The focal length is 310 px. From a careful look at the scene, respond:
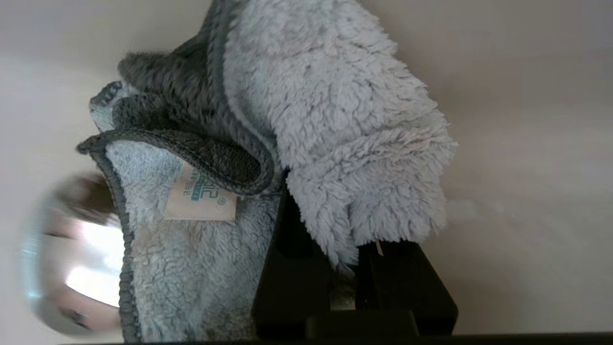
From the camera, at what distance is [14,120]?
0.13 m
